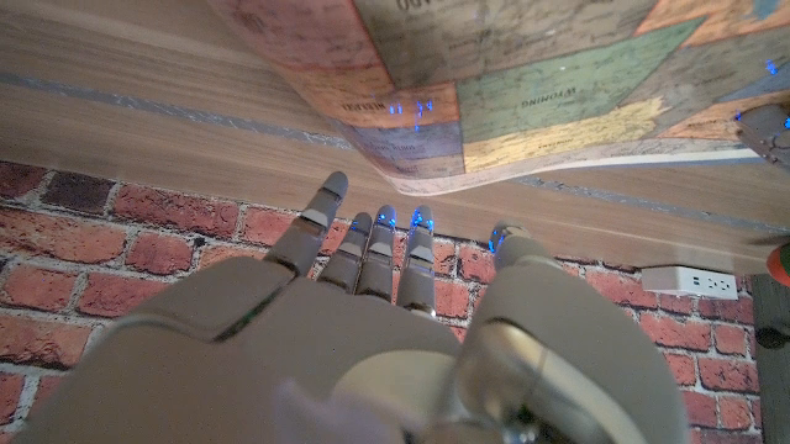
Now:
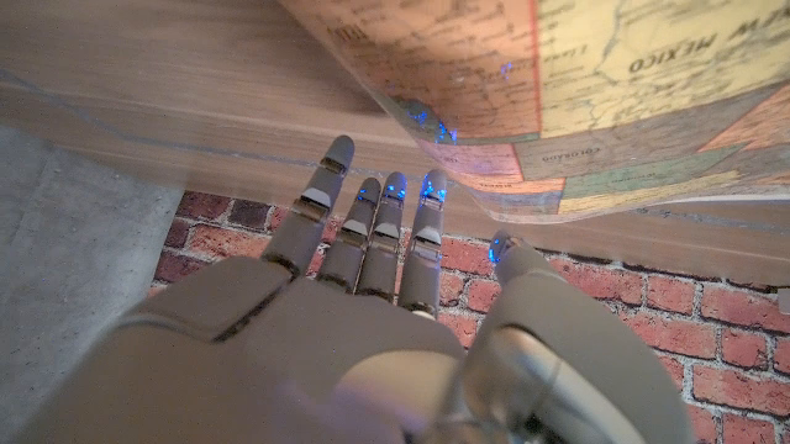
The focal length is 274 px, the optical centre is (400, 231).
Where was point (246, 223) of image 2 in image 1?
[72, 206]
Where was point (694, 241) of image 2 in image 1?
[580, 221]
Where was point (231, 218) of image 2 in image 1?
[46, 198]
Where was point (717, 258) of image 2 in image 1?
[598, 239]
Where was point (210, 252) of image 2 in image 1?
[5, 245]
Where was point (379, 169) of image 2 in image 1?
[229, 115]
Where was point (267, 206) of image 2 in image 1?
[109, 183]
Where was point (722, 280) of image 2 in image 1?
[599, 263]
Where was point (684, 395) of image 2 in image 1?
hidden
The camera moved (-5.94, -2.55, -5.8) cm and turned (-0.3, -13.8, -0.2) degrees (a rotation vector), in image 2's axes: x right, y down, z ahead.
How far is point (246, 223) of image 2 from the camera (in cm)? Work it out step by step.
Same point in image 1: (72, 206)
Lens distortion: small
Without the rotation = (72, 206) rotated by (0.3, 13.8, 0.2) degrees = (199, 209)
Shift in x = 199 - 246 = -47 px
Pixels from centre = 199 - 400 = -201 px
Depth = (focal length * move right - pixels from centre * move ahead) / shift = (274 * (-5.94) - (-201) * (-5.8)) / (-47) = (-1627.56 - 1165.8) / (-47) = -2793.36 / (-47) = 59.4 cm
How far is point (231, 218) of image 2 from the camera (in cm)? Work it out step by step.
Same point in image 1: (46, 198)
Lens distortion: small
Without the rotation = (46, 198) rotated by (0.3, 13.8, 0.2) degrees = (182, 203)
Shift in x = 182 - 231 = -49 px
Pixels from centre = 182 - 400 = -218 px
Depth = (focal length * move right - pixels from centre * move ahead) / shift = (274 * (-5.94) - (-218) * (-5.8)) / (-49) = (-1627.56 - 1264.4) / (-49) = -2891.96 / (-49) = 59.0 cm
